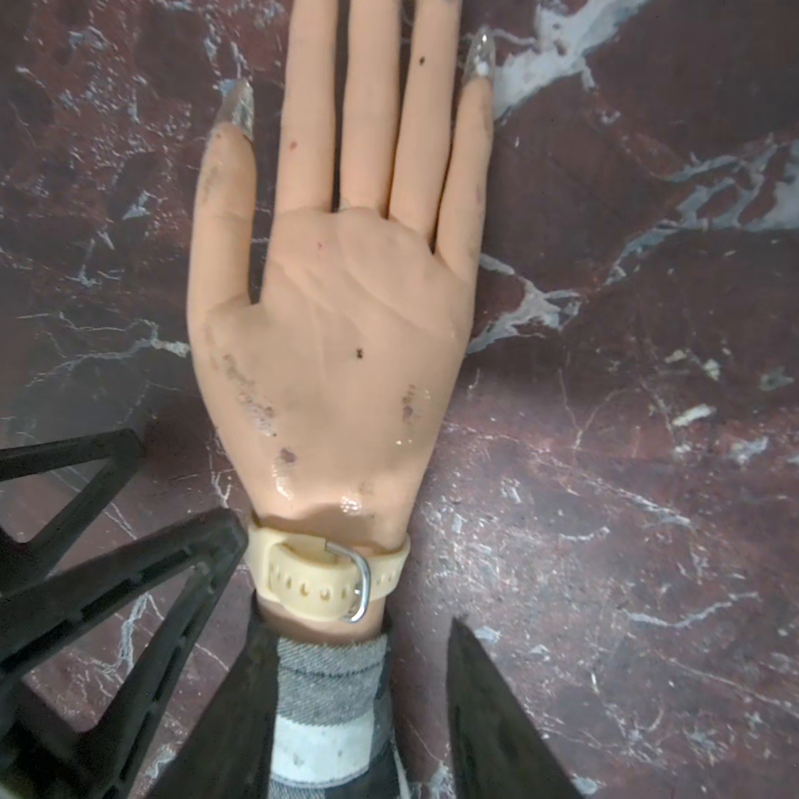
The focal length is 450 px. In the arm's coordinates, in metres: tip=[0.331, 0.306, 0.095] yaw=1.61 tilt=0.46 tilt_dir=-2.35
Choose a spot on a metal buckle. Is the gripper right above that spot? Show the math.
Metal buckle: pixel (353, 556)
Spot straight below the gripper: (430, 507)
Error right in the picture ≈ -0.015 m
Error up in the picture ≈ -0.001 m
Picture right, in the arm's axes = (cos(yaw), sin(yaw)) = (cos(1.61), sin(1.61)) = (-0.039, 0.999)
Picture up, in the arm's axes = (-sin(yaw), cos(yaw)) = (-0.999, -0.039)
Move = error right × picture right + error up × picture up = -0.015 × (-0.039, 0.999) + (-0.001) × (-0.999, -0.039) = (0.002, -0.015) m
New position = tip + move = (0.331, 0.306) + (0.002, -0.015) = (0.333, 0.291) m
Length of the move = √(0.002² + (-0.015)²) = 0.015 m
Lined up (within 0.02 m)? 0.015 < 0.02, so yes
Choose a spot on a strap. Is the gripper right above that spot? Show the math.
Strap: pixel (305, 572)
Spot straight below the gripper: (430, 507)
Error right in the picture ≈ -0.028 m
Error up in the picture ≈ -0.006 m
Picture right, in the arm's axes = (cos(yaw), sin(yaw)) = (cos(1.61), sin(1.61)) = (-0.039, 0.999)
Picture up, in the arm's axes = (-sin(yaw), cos(yaw)) = (-0.999, -0.039)
Move = error right × picture right + error up × picture up = -0.028 × (-0.039, 0.999) + (-0.006) × (-0.999, -0.039) = (0.007, -0.028) m
New position = tip + move = (0.331, 0.306) + (0.007, -0.028) = (0.338, 0.278) m
Length of the move = √(0.007² + (-0.028)²) = 0.029 m
Lined up (within 0.02 m)? 0.029 ≥ 0.02, so no
